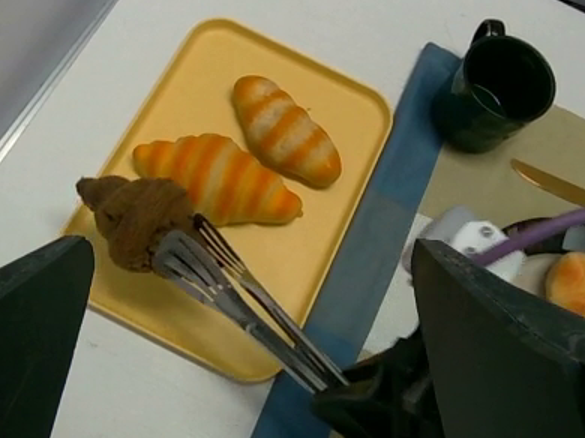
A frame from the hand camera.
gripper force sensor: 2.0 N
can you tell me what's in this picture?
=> metal tongs reach toward a brown bread-like piece on a yellow tray with two striped pastries, with a dark mug and other tableware off to the right.
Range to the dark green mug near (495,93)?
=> About 0.593 metres
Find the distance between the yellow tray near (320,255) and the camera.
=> About 0.542 metres
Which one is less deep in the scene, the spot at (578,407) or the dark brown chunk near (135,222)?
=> The spot at (578,407)
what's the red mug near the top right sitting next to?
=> the mug is actually dark green, not red, and it's next to a blue strip of cloth.
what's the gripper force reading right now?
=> the gripper force sensor reads 2.0 N.
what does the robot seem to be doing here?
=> handling pastries with tongs
